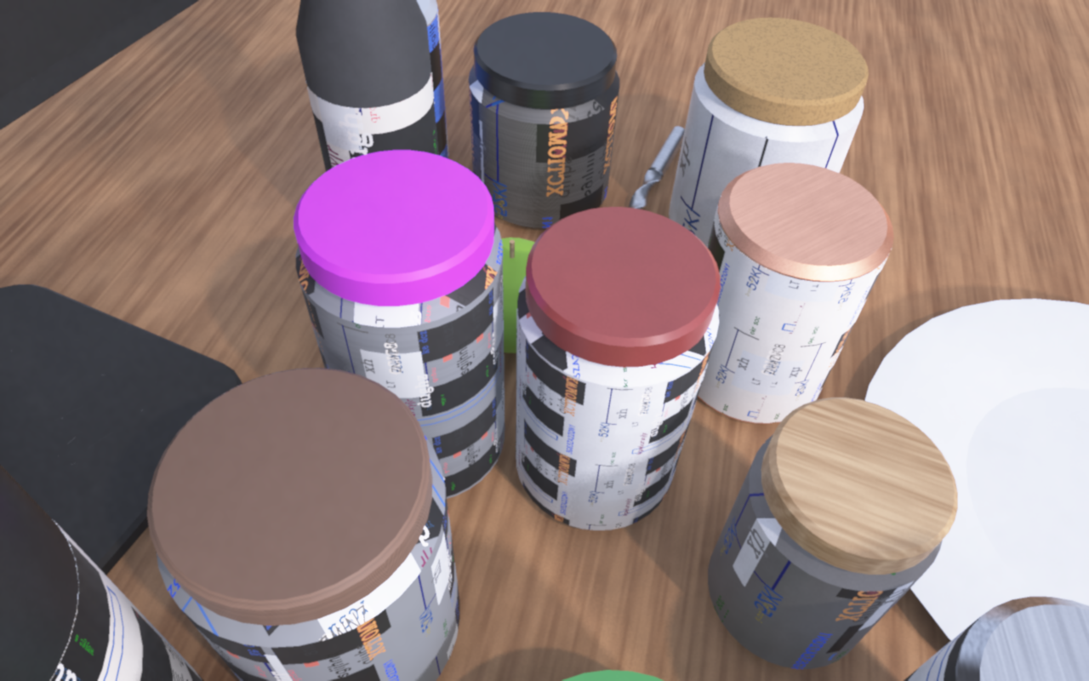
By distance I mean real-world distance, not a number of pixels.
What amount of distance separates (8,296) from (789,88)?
41.8 cm

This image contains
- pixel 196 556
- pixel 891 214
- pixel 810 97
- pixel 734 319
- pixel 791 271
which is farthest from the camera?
pixel 891 214

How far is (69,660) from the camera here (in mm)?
177

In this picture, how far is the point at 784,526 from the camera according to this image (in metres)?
0.26

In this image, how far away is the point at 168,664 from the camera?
236mm

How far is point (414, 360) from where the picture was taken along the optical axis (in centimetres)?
28.3

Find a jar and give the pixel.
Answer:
(829,530)

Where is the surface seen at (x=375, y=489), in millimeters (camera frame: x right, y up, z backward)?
(-50, -44, -236)

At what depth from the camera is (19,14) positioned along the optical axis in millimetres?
305

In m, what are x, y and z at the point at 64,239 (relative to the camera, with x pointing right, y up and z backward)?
(-0.282, 0.059, -0.470)

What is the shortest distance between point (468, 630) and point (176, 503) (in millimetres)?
144

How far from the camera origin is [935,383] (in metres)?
0.41

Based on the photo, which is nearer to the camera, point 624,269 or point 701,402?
point 624,269

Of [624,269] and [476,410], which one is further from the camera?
[476,410]

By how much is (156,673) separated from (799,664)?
0.23 m

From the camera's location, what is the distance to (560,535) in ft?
1.18

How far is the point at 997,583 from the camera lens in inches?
13.48

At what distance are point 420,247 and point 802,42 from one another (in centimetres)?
26.2
